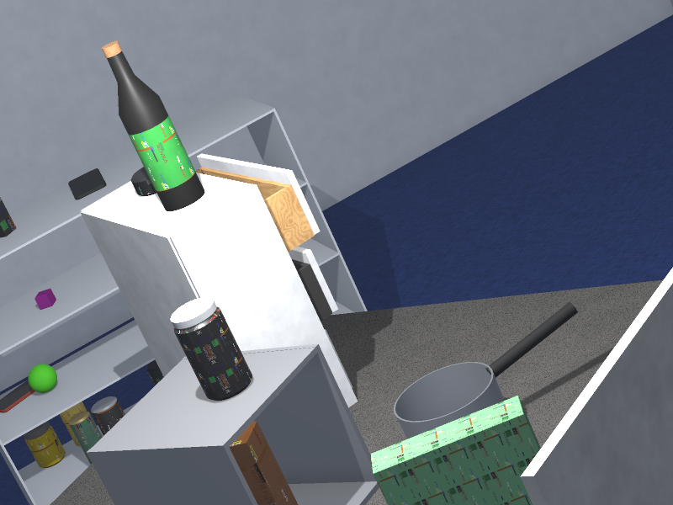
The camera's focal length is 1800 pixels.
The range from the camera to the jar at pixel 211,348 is 9 feet.
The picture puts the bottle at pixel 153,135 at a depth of 10 feet.
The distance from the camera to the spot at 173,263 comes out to 10 feet.
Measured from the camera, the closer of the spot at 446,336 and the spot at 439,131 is the spot at 446,336.
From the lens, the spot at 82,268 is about 14 feet away.
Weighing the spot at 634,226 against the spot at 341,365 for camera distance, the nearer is the spot at 341,365.
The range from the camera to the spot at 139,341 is 14 feet.
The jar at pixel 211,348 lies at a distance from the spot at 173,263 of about 1 foot.
